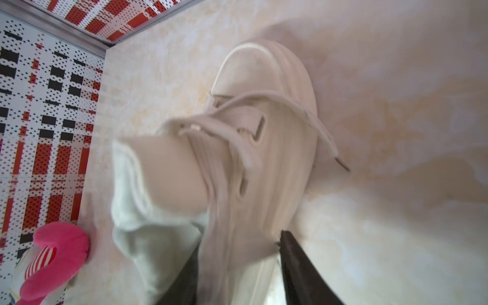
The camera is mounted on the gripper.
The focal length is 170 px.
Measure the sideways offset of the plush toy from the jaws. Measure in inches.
13.5 inches left
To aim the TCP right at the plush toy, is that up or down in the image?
down
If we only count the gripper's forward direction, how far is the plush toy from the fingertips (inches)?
roughly 4.9 inches
